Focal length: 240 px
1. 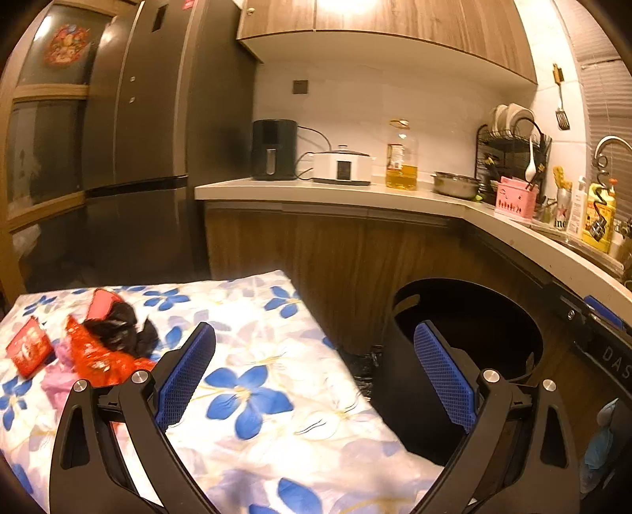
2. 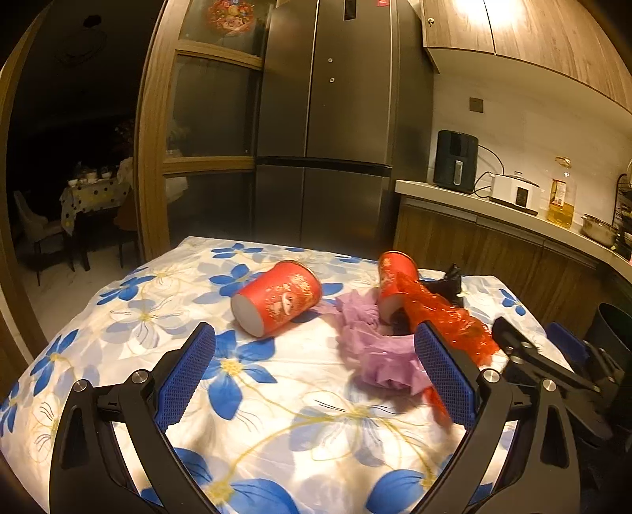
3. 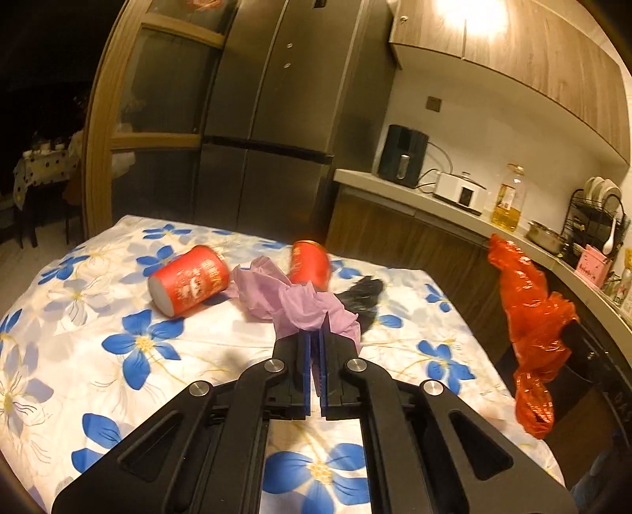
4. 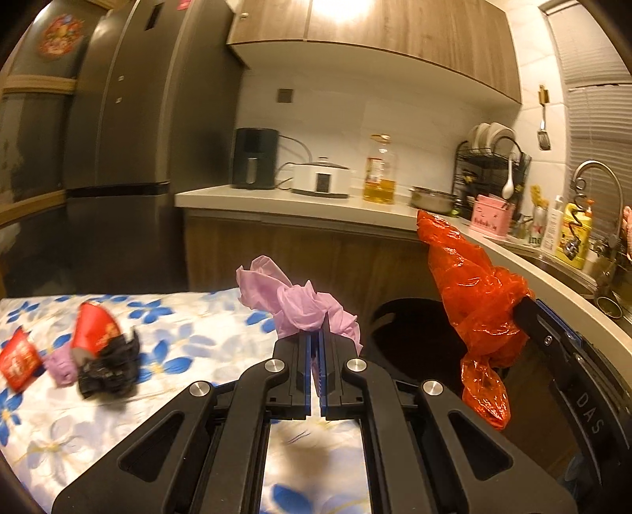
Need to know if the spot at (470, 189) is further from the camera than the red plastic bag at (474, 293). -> Yep.
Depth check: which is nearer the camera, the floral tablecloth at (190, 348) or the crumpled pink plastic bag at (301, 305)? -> The crumpled pink plastic bag.
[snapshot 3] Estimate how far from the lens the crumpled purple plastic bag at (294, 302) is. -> About 10.2cm.
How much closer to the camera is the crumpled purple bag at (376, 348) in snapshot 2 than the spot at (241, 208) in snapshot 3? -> 86.2cm.
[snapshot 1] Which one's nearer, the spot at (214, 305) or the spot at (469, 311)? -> The spot at (469, 311).
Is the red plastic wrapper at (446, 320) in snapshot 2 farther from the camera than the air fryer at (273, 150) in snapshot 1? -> Nope.
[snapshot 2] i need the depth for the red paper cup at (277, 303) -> About 23.8cm.
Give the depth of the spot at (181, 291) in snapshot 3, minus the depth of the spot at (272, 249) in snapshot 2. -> -27.2cm.
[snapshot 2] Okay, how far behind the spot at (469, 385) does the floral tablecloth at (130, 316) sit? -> About 16.6cm.
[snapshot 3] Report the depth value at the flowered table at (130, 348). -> About 17.7cm.
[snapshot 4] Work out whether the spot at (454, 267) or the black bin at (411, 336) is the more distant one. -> The black bin at (411, 336).
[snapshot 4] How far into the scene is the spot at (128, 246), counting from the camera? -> About 74.6cm.
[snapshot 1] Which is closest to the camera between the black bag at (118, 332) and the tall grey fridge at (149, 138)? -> The black bag.
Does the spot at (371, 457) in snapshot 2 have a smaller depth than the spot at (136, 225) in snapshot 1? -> Yep.
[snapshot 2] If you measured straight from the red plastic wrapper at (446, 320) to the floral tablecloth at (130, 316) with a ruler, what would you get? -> About 34.1cm.
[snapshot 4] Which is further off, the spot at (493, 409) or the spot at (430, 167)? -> The spot at (430, 167).
